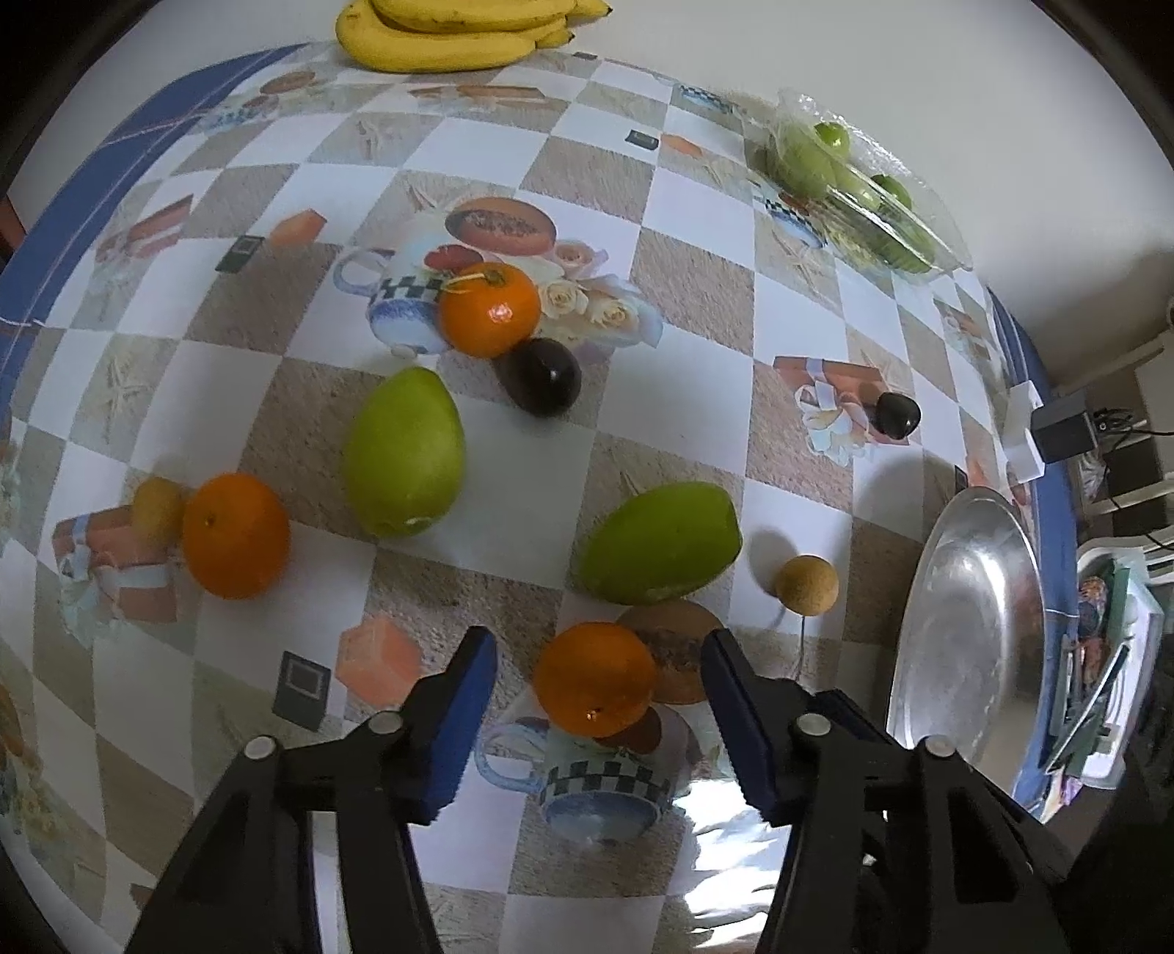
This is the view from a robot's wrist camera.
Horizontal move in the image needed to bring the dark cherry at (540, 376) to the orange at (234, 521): left.
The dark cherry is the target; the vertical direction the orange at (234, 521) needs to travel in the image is up.
